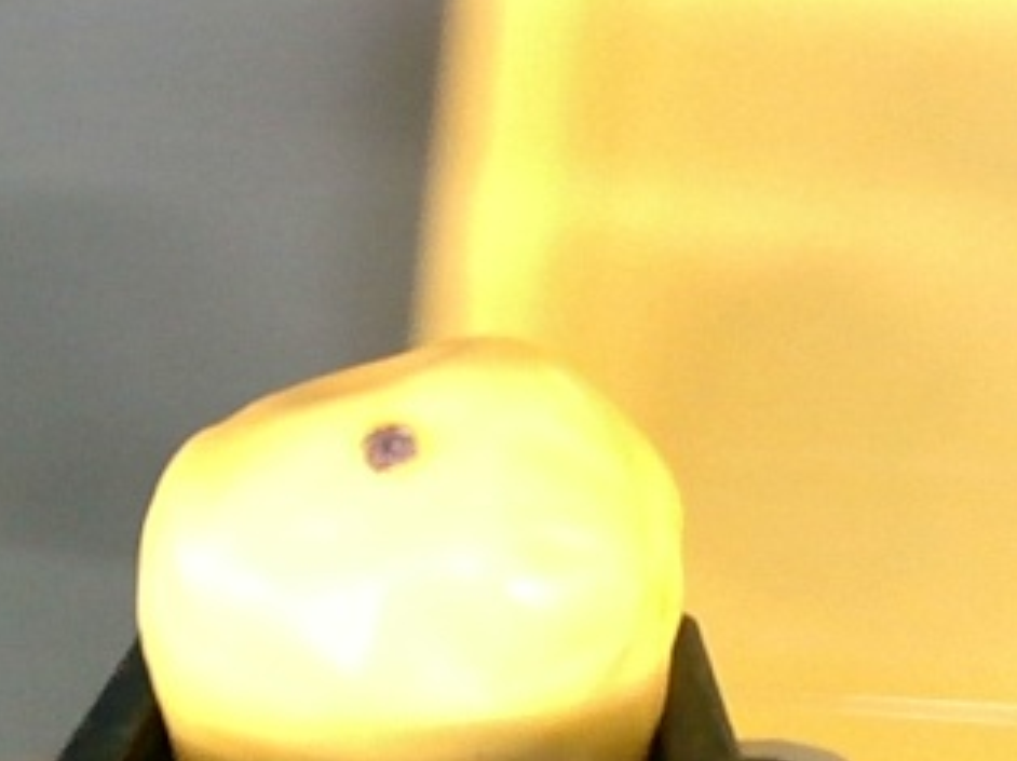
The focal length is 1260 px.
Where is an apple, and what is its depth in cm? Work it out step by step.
Pixel: (409, 568)
Edge pixels: (175, 748), (682, 601)
Apparent size = sqrt((682 - 175)^2 + (748 - 601)^2) = 528 px
Physical size: about 5.7 cm
Depth = focal length * physical size / apparent size = 1260 * 5.7 / 528 = 13.6 cm
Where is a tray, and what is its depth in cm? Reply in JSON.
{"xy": [986, 66], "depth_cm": 25.4}
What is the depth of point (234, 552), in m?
0.128
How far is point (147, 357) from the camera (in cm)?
27.8
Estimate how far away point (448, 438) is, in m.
0.132
